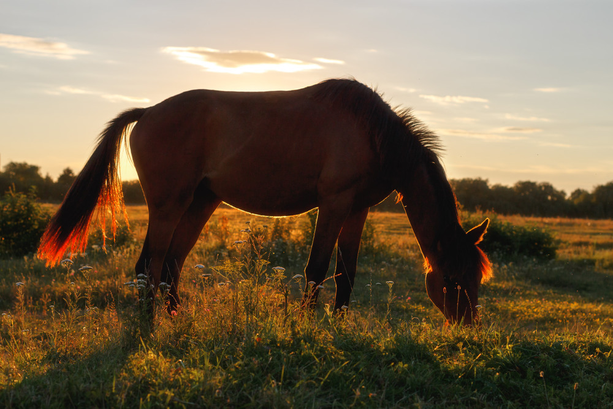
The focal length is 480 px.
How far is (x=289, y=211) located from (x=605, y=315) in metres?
6.77

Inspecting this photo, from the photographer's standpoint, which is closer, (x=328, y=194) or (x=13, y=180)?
(x=328, y=194)

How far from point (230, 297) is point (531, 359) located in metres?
2.50

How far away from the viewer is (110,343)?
12.9 ft

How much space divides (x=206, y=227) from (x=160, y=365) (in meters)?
12.0

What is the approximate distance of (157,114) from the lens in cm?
536

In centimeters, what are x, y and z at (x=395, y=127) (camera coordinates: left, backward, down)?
(-94, -511, -82)

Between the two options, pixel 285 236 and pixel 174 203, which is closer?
pixel 174 203

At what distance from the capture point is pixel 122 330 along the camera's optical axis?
414 cm

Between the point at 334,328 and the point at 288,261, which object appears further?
the point at 288,261

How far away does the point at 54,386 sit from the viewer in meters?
3.03

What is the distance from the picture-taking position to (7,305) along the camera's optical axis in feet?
24.8

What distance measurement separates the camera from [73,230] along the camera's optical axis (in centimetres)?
535

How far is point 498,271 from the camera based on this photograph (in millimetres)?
12773

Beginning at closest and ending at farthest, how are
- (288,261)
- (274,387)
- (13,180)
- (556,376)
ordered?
1. (274,387)
2. (556,376)
3. (288,261)
4. (13,180)

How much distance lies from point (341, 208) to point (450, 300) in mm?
1515

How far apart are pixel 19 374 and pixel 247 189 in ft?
8.73

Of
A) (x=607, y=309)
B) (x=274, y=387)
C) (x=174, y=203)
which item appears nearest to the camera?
(x=274, y=387)

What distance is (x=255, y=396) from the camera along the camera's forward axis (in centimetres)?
290

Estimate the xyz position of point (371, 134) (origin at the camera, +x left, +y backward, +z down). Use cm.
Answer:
(-68, -505, -74)

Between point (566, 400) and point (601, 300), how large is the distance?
340 inches

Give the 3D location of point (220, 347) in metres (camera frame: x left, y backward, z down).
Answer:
(0.63, -3.54, 1.06)

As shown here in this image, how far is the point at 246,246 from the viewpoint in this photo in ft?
15.0
